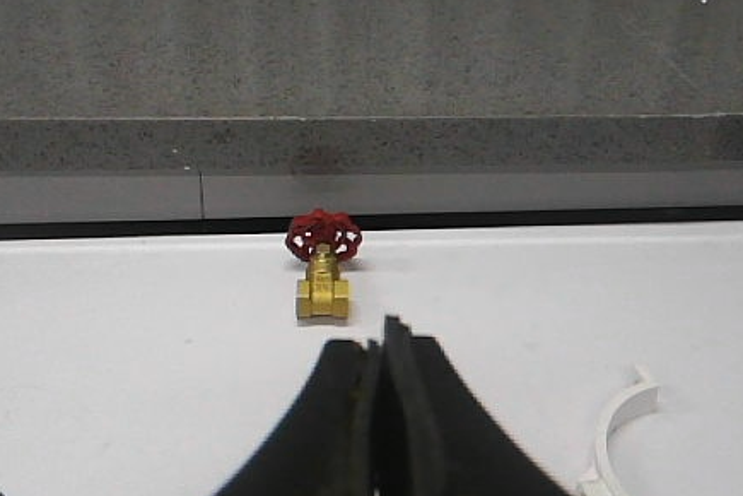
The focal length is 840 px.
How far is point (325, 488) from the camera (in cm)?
8.0
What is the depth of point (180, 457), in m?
0.44
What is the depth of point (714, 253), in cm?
60.7
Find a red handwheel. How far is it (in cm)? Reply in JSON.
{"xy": [316, 228], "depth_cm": 55.7}
